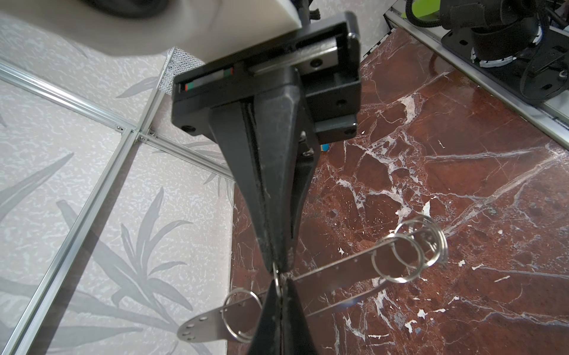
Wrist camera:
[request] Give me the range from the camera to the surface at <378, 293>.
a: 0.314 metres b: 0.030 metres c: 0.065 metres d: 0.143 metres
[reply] a
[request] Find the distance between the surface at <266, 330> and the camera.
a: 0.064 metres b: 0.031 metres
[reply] a
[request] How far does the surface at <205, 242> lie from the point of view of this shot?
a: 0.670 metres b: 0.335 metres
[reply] a
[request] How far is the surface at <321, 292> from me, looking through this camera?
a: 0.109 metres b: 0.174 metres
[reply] a
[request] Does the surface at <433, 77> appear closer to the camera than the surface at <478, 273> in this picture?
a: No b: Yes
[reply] a
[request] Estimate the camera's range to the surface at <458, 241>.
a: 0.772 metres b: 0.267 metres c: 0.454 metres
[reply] b
